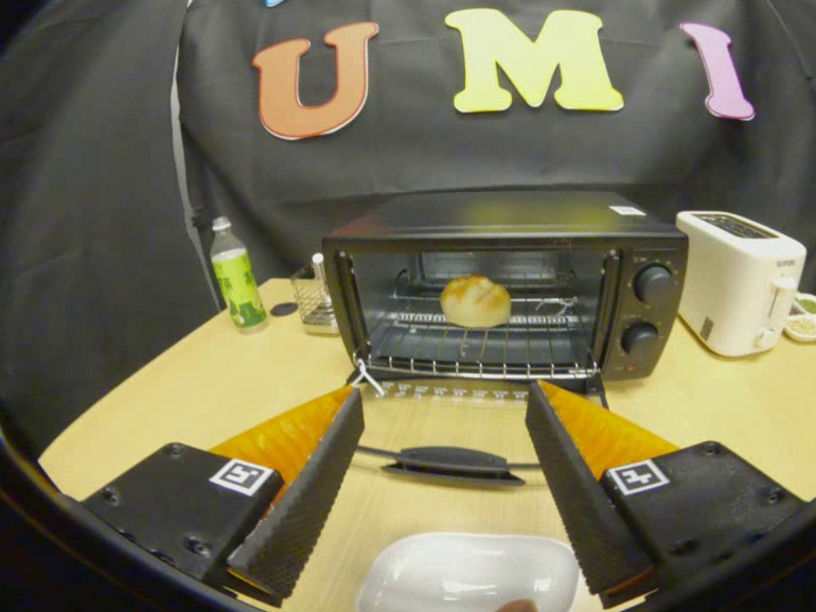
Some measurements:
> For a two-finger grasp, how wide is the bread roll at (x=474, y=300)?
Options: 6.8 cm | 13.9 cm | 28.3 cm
6.8 cm
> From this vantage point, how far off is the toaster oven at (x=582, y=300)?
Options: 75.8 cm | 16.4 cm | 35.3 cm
35.3 cm
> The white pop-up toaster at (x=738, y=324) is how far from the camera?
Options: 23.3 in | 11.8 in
11.8 in
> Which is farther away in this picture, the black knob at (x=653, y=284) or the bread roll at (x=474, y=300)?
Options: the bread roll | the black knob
the bread roll
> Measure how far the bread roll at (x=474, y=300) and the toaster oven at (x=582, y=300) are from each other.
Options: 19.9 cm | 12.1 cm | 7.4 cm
12.1 cm
